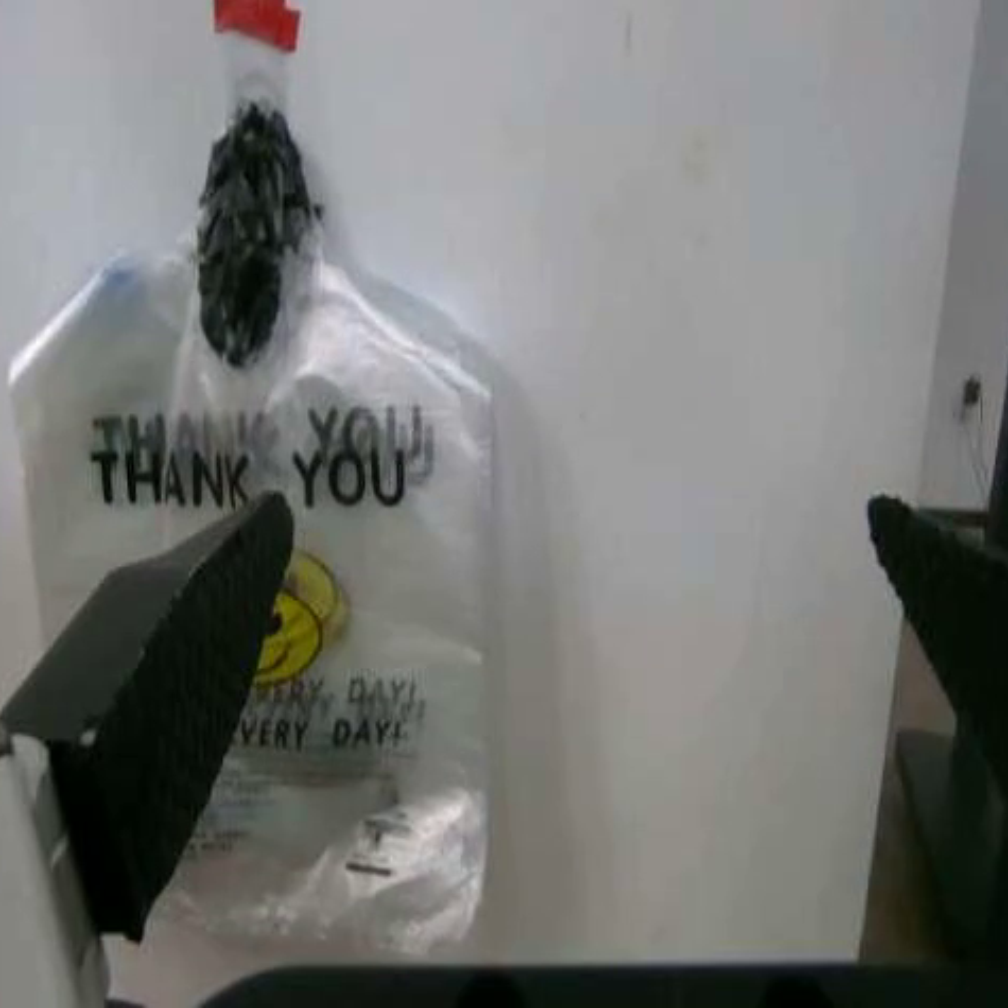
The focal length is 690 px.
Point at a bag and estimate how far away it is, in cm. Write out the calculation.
Location: (217, 372)
Opposite edges: (30, 511), (489, 511)
Size in the image = 489 − 30 = 459 px
True size ≈ 32.9 cm
Depth = focal length × true size ÷ size in the image = 690 × 32.9 ÷ 459 = 49.5 cm
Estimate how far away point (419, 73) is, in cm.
48.7
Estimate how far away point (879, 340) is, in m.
0.523
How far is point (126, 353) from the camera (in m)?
0.479
